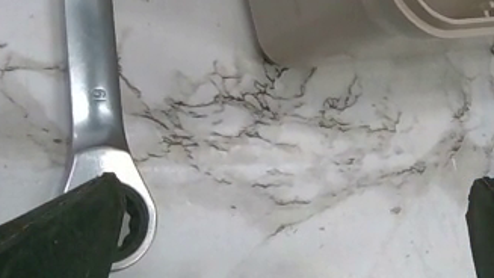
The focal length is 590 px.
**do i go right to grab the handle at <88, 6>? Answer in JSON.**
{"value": false}

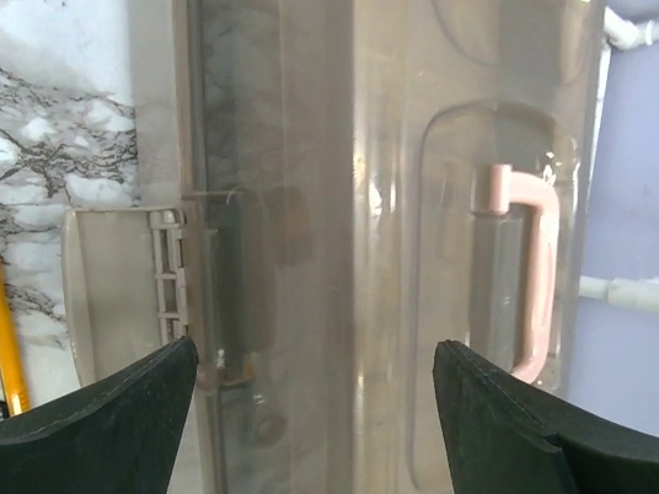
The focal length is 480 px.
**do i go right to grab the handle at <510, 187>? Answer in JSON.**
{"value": true}

